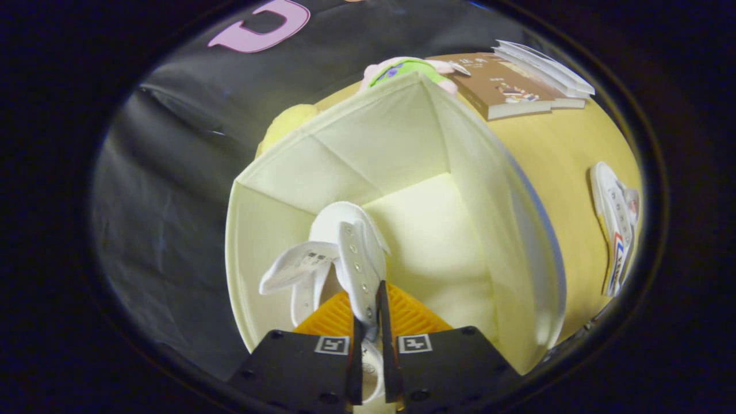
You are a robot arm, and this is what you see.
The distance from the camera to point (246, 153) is 618 mm.
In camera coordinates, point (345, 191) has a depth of 225 mm.
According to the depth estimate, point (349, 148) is 159 mm from the camera.
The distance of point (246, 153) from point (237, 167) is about 85 mm.
